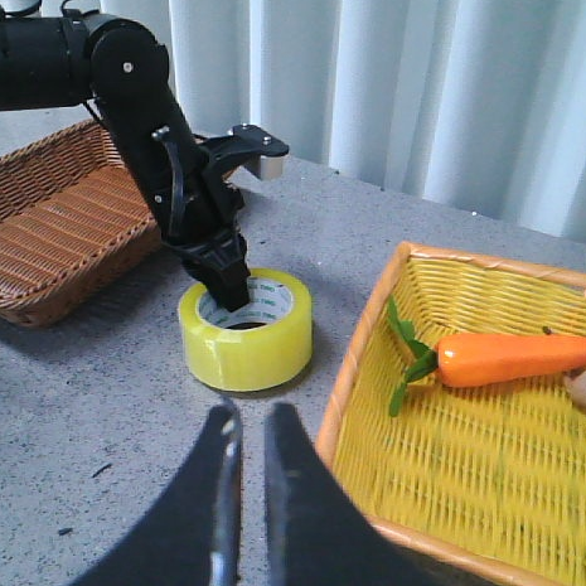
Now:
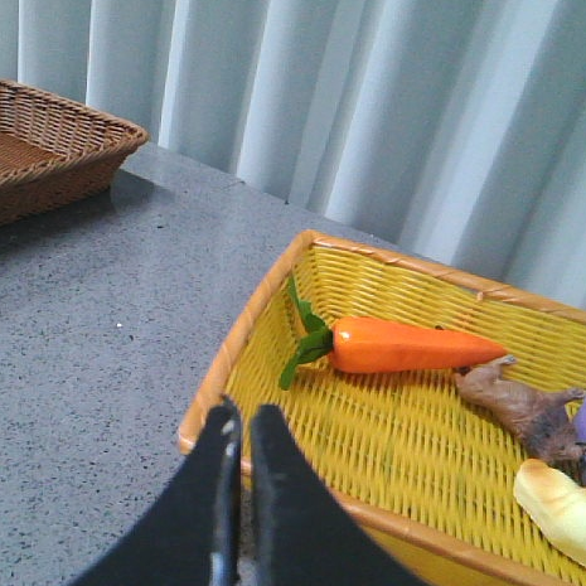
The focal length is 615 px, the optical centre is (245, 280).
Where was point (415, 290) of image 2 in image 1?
[519, 293]
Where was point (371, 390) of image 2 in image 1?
[480, 401]
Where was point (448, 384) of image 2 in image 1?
[558, 386]
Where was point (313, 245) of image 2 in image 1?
[410, 257]
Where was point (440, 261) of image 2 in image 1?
[550, 234]
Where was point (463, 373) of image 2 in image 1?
[573, 377]
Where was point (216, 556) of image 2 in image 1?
on the gripper
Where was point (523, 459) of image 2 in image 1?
out of view
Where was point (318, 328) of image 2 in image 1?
[421, 354]
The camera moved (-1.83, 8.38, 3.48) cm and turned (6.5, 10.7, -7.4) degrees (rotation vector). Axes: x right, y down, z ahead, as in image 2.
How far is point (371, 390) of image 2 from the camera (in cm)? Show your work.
Match in image 1: (480, 401)
Lens distortion: small
Without the rotation = (480, 401) rotated by (-6.5, -10.7, 7.4) degrees = (340, 489)
Shift in y = 489 - 390 = 99 px
Pixels from centre = 489 - 280 = 209 px
Depth = (focal length * move down - pixels from centre * move ahead) / shift = (615 * 8.38 - 209 * 3.48) / 99 = (5153.7 - 727.32) / 99 = 4426.38 / 99 = 44.7 cm
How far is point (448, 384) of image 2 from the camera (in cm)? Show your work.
Match in image 1: (558, 386)
Lens distortion: small
Without the rotation = (558, 386) rotated by (-6.5, -10.7, 7.4) degrees = (412, 480)
Shift in y = 480 - 384 = 96 px
Pixels from centre = 480 - 280 = 200 px
Depth = (focal length * move down - pixels from centre * move ahead) / shift = (615 * 8.38 - 200 * 3.48) / 96 = (5153.7 - 696) / 96 = 4457.7 / 96 = 46.4 cm
